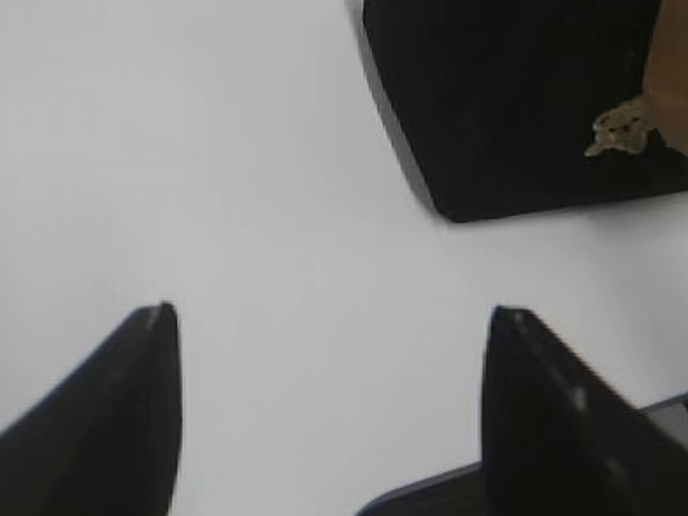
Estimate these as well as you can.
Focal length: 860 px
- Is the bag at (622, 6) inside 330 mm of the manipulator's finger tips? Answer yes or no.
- yes
